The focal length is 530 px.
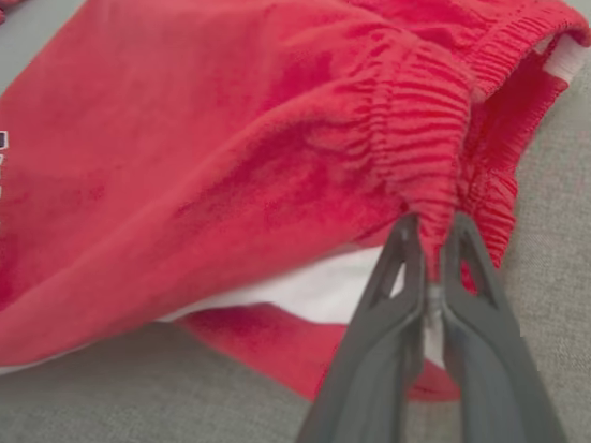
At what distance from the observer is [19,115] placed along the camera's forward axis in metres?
0.258

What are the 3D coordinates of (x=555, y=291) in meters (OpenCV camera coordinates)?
(0.084, 0.024, 0.160)

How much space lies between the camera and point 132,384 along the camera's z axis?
20.2 cm

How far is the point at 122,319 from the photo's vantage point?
0.181 meters

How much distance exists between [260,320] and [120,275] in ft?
0.139

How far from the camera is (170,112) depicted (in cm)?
20.4

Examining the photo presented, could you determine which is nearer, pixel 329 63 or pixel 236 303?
pixel 329 63

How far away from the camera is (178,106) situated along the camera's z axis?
20.0cm

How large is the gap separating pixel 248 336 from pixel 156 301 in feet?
0.094

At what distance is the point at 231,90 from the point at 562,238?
12.3 centimetres

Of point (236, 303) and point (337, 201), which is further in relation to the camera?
point (236, 303)

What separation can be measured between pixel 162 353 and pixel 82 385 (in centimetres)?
2.9

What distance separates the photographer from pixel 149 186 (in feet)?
0.682

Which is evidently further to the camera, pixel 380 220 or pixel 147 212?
pixel 147 212

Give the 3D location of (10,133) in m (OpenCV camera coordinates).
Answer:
(-0.114, -0.037, 0.257)

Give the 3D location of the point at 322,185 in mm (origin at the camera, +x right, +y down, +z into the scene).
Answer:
(7, -10, 148)

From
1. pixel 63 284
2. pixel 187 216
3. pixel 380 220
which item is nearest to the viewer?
pixel 380 220

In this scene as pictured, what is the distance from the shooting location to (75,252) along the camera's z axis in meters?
0.225

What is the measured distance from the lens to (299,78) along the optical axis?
0.156 meters

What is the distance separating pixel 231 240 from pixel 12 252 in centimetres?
11.9

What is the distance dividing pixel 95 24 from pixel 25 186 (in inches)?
2.79

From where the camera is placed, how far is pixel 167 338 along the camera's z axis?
0.686ft

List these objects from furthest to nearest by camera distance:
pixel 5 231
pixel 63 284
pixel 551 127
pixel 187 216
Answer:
pixel 5 231
pixel 551 127
pixel 63 284
pixel 187 216
